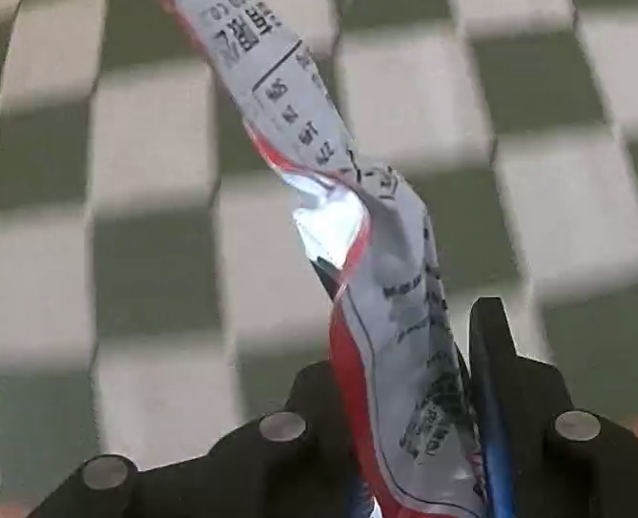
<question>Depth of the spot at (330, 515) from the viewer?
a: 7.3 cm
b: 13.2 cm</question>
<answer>a</answer>
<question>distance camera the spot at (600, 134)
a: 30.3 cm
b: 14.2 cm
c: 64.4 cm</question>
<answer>a</answer>
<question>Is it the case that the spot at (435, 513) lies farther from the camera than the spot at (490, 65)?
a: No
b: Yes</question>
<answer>a</answer>
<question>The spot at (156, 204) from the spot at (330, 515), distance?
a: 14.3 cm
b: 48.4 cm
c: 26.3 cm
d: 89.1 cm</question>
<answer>c</answer>
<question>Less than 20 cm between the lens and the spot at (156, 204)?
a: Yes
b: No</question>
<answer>b</answer>
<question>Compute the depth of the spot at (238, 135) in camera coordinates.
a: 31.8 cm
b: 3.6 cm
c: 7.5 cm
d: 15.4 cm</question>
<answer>a</answer>
